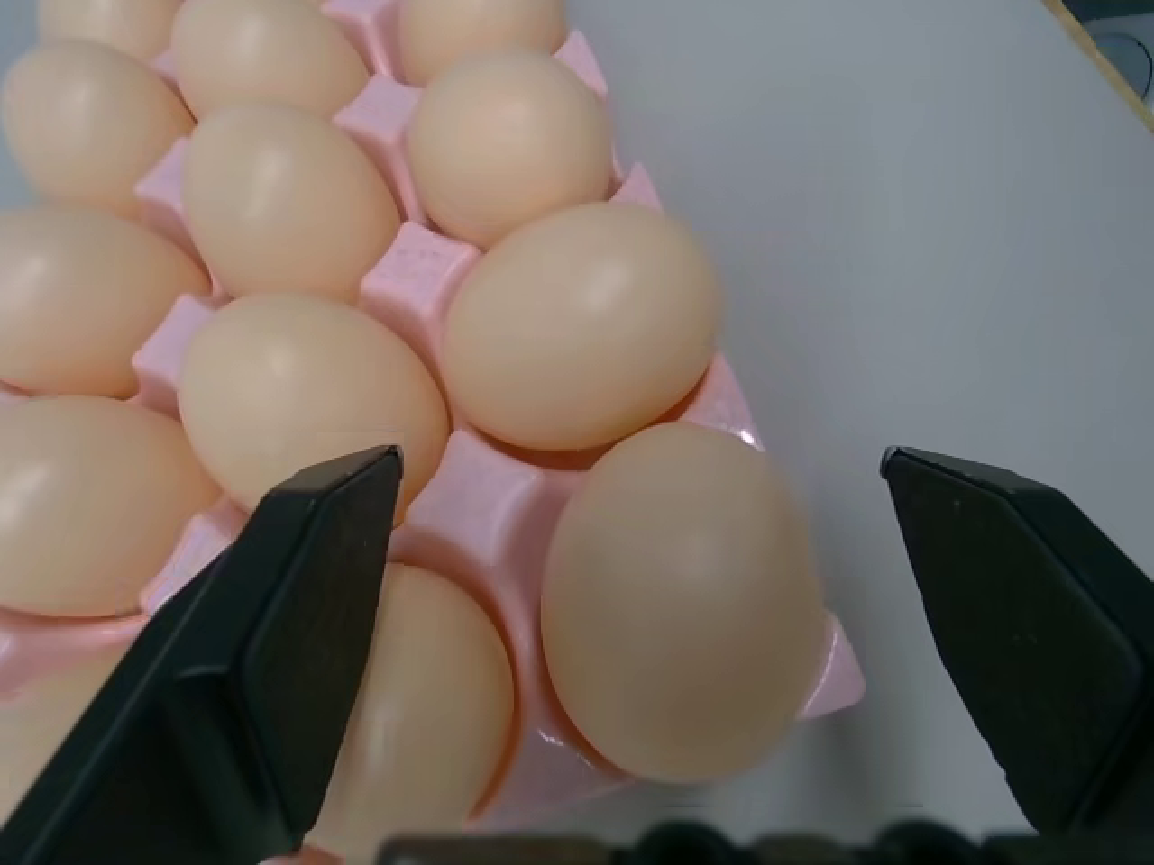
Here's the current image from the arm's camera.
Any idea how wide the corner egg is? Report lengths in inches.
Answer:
Roughly 1.5 in
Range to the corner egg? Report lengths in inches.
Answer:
Roughly 3.3 in
